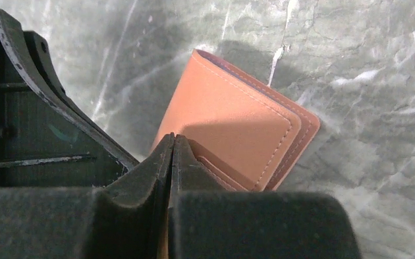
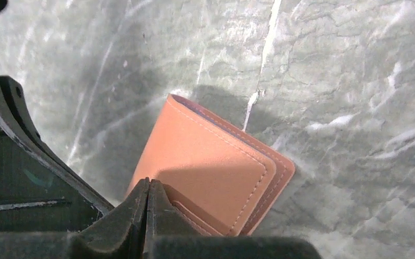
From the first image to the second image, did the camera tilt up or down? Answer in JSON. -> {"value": "up"}
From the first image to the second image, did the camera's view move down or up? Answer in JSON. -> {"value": "up"}
